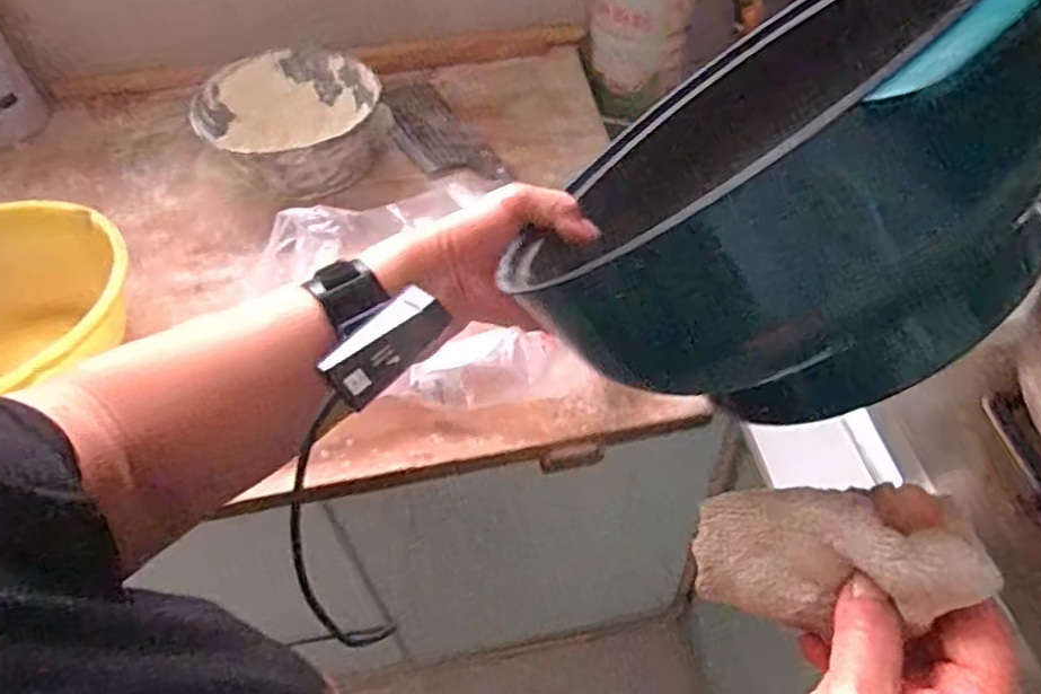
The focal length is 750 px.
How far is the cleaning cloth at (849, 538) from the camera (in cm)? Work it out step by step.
Endpoints: (694, 573), (1000, 573)
True span ≈ 11.5 cm
Span in pixels = 1000 − 694 = 306 px
Depth = focal length × true span ÷ span in pixels = 750 × 11.5 ÷ 306 = 28.2 cm
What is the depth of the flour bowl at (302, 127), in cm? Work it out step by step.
Endpoints: (190, 123), (391, 123)
True span ≈ 21.3 cm
Span in pixels = 391 − 190 = 201 px
Depth = focal length × true span ÷ span in pixels = 750 × 21.3 ÷ 201 = 79.5 cm
